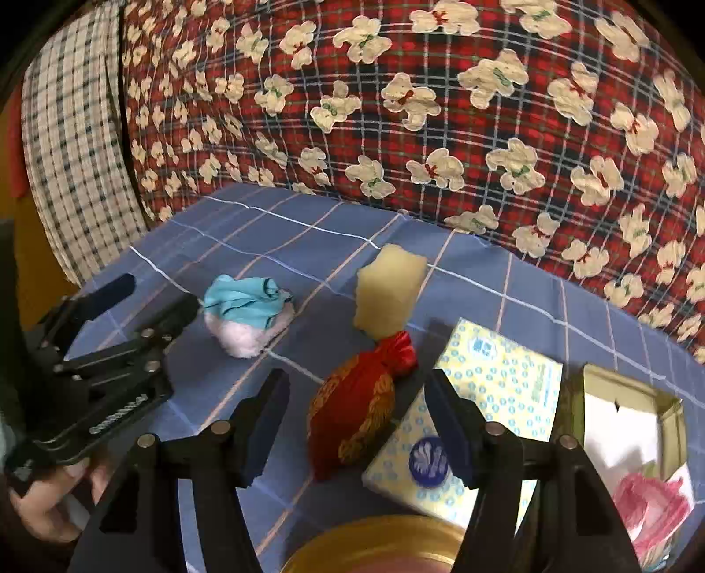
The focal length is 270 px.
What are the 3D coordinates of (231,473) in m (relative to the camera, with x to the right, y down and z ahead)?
(-0.034, 0.047, 0.058)

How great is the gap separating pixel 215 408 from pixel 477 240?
35.9cm

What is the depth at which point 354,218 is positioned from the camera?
37.0cm

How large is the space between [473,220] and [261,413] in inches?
13.58

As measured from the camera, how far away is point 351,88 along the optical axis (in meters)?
0.258

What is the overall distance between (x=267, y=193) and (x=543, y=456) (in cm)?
50.2

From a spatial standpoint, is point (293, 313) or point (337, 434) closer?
point (337, 434)

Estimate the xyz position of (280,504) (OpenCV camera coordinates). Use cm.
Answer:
(-4.9, 13.0, 13.5)

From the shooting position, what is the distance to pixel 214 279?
0.278 metres

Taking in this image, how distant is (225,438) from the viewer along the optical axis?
0.067m

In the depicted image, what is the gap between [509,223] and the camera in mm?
305

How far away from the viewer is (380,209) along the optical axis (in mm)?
386

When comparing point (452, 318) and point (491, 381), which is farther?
point (452, 318)

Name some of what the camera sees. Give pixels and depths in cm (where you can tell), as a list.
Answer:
- gold-rimmed box [630, 423]
- yellow sponge [388, 291]: 18.8 cm
- yellow tissue pack [485, 410]

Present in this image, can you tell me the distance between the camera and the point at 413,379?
0.673 feet

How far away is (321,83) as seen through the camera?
26.5cm

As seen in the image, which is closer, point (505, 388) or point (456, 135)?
point (505, 388)

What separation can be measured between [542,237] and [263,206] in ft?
1.381
